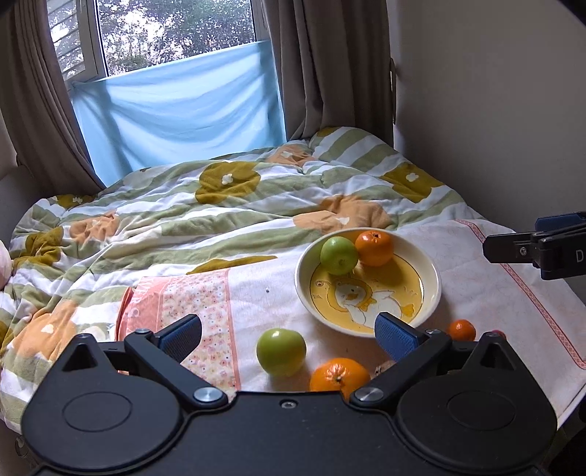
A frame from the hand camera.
Does a tool sliding straight from the orange seen at (x=375, y=246) to the green apple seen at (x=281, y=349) move toward the image's left edge?
A. no B. yes

B

If a robot that mixes up left and right were told to grab the one on the left in this view, which of the orange seen at (x=375, y=246) or the green apple would it grab?
A. the orange B. the green apple

A

